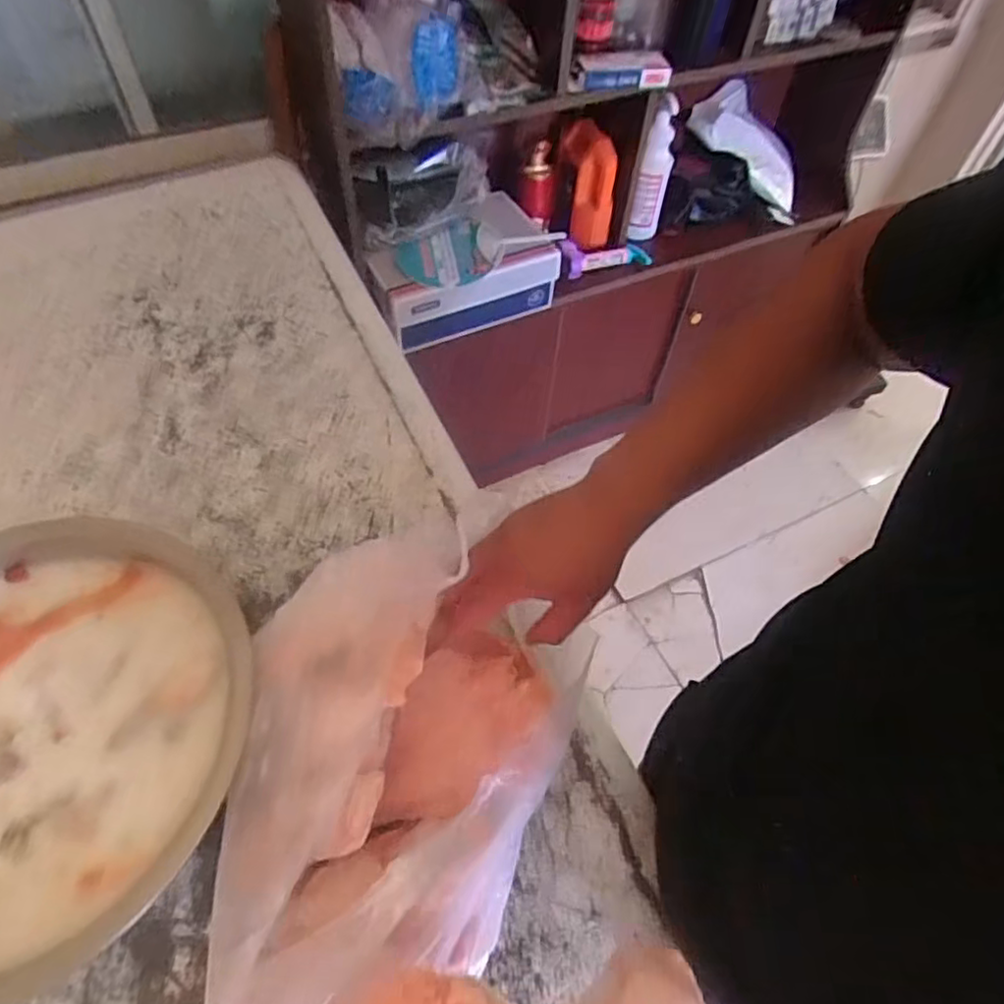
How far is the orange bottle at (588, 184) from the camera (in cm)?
121.8
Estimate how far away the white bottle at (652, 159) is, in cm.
126.5
